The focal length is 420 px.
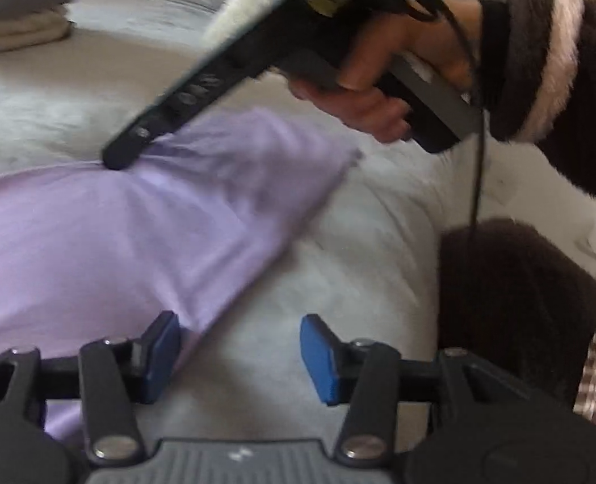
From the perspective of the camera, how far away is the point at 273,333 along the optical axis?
0.167 meters

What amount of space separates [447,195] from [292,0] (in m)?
0.238

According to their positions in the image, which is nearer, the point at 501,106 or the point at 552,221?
the point at 501,106

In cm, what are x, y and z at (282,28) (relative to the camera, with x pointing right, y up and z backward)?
(-0.5, 9.3, -16.9)

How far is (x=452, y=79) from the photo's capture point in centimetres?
23.0

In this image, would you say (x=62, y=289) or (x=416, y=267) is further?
(x=416, y=267)

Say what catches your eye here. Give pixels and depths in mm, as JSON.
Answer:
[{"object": "lilac garment", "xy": [29, 266], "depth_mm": 146}, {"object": "brown cloth", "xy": [528, 294], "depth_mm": 254}]

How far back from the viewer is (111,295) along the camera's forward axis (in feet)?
0.500

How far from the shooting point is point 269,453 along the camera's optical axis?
0.062m

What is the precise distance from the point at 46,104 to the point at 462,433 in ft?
1.084

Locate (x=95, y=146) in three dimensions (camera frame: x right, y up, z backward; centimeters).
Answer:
(-12.4, 5.9, -23.6)

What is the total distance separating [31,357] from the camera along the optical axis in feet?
0.262

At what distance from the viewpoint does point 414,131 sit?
0.802 feet

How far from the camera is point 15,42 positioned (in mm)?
362

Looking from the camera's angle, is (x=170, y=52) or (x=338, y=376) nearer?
(x=338, y=376)

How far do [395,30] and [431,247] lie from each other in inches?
5.33

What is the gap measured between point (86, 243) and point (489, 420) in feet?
0.542

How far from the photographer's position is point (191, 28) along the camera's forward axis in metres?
0.592
